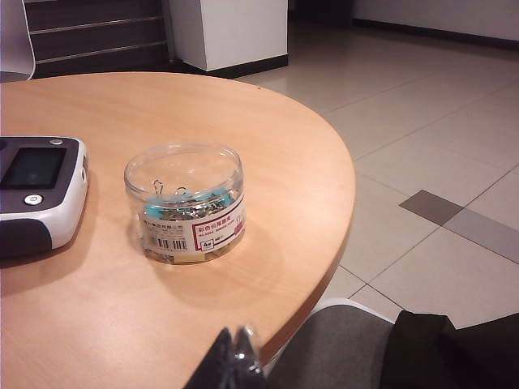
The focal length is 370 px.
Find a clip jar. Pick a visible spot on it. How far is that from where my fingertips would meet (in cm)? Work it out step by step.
Where the fingertips would meet: pixel (229, 336), depth ≈ 9.6 cm
Clip jar: pixel (185, 203), depth ≈ 28.0 cm
Forward = object depth - fingertip depth = 28.0 - 9.6 = 18.4 cm
Right of the fingertips ≈ -5.1 cm
Down from the fingertips ≈ -2.9 cm
Total distance = √(forward² + right² + down²) = √(18.4² + (-5.1)² + (-2.9)²) = 19.3 cm
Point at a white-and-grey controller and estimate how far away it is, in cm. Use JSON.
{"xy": [37, 195], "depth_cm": 31.4}
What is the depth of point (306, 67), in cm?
344.1
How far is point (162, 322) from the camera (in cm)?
25.8
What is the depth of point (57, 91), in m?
0.684
